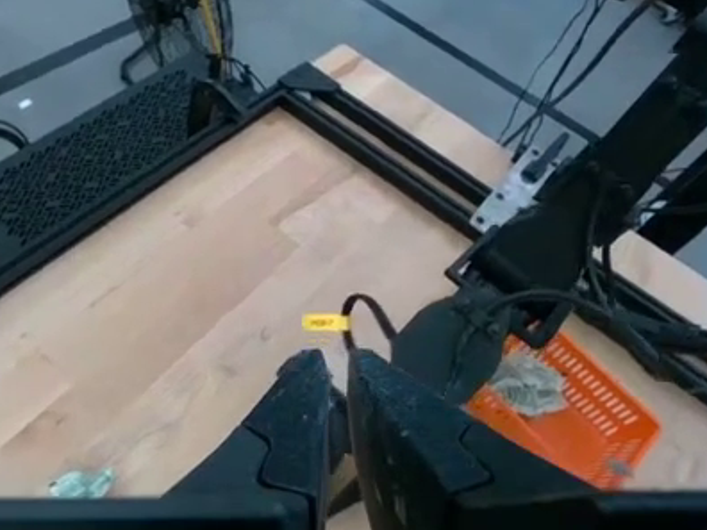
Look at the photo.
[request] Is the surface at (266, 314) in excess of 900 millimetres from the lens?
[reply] No.
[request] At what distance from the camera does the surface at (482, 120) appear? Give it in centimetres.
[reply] It's roughly 236.1 centimetres from the lens.
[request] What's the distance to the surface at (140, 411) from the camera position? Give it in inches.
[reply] Somewhere near 18.8 inches.
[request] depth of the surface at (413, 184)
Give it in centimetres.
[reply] Approximately 71.3 centimetres.
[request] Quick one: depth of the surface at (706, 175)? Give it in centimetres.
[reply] 111.9 centimetres or so.
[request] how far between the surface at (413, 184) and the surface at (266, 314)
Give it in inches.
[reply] Straight line: 10.2 inches.
